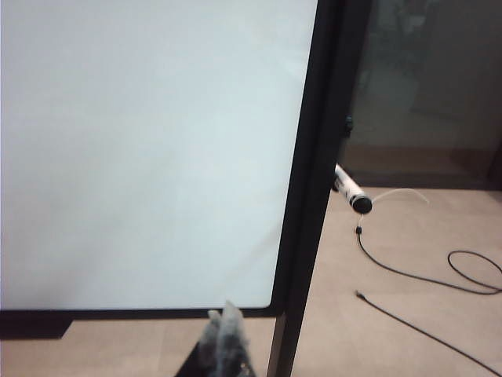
Query: whats the distance to the whiteboard at pixel (149, 150) from the gripper fingers
Result: 9.1 inches
